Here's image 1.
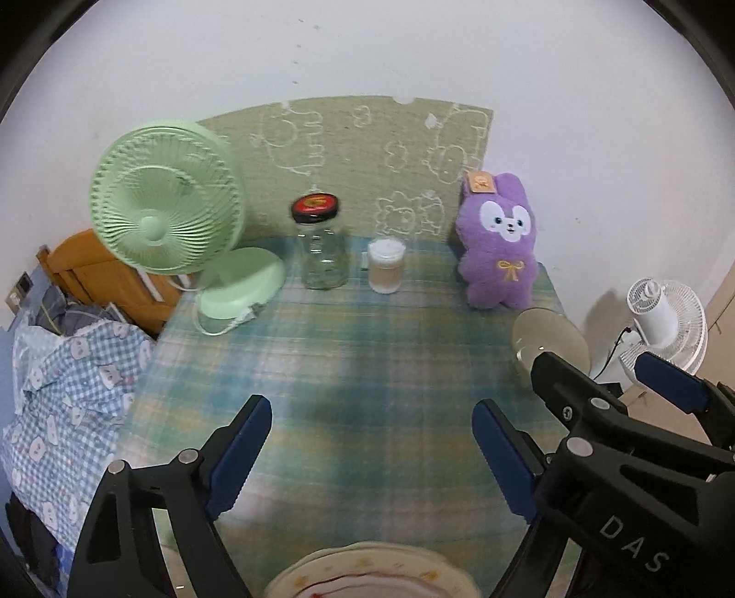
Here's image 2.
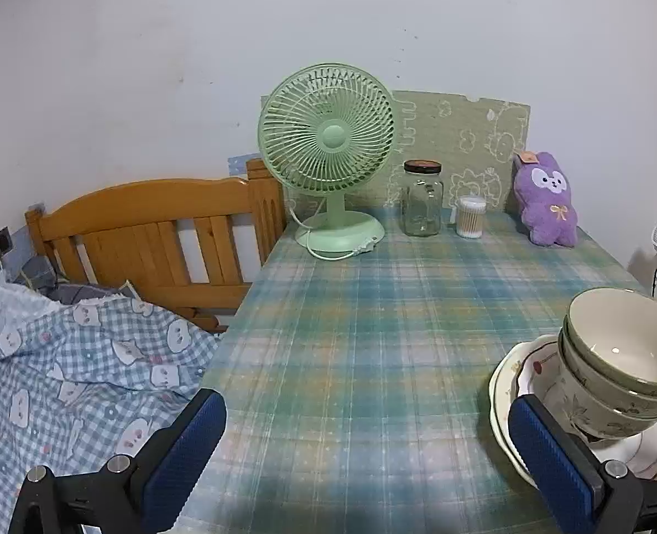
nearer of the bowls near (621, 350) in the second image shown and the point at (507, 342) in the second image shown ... the bowls near (621, 350) in the second image shown
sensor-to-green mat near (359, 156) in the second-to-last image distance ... 40.3 centimetres
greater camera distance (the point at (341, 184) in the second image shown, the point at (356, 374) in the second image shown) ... the point at (341, 184) in the second image shown
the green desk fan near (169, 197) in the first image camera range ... 21.7 centimetres
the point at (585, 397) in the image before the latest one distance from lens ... 7.3 centimetres
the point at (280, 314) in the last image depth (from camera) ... 45.0 centimetres
